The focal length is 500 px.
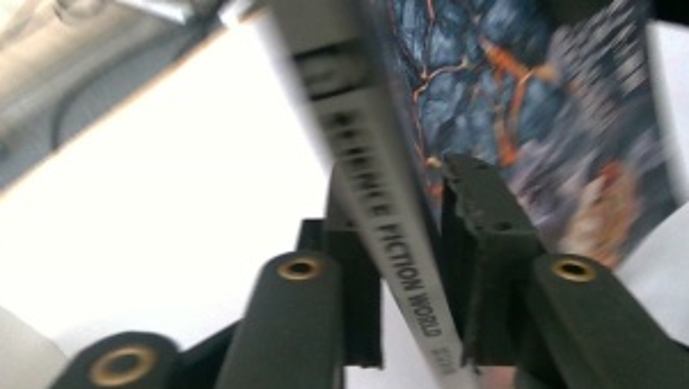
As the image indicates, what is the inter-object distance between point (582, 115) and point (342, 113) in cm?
16.3

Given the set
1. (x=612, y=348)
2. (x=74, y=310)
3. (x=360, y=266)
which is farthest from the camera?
(x=74, y=310)

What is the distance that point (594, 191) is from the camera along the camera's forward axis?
0.700 ft

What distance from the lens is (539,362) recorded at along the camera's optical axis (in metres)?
0.07

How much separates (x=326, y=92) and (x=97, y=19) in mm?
2195

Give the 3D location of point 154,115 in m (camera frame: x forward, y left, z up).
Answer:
(0.443, 0.164, 0.068)

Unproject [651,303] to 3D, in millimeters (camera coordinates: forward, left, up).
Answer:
(272, -177, -63)

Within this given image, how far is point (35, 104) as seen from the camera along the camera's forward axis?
1644 mm

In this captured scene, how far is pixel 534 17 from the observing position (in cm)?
16.6

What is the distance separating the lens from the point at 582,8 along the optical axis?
0.16m

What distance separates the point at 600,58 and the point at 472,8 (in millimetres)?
73

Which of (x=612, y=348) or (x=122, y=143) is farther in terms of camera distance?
(x=122, y=143)

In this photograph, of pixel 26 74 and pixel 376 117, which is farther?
pixel 26 74

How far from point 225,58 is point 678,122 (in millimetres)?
394

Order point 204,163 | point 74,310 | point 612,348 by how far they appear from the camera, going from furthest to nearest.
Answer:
point 204,163
point 74,310
point 612,348

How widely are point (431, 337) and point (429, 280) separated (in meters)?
0.02

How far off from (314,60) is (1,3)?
260.8cm

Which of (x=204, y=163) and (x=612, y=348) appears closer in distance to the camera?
(x=612, y=348)

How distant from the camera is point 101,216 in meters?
0.38

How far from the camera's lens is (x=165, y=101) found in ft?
1.49

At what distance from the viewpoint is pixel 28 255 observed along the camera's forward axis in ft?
1.19

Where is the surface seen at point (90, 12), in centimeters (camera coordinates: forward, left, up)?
(198.3, 97.3, 70.0)

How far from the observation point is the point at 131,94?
1612mm
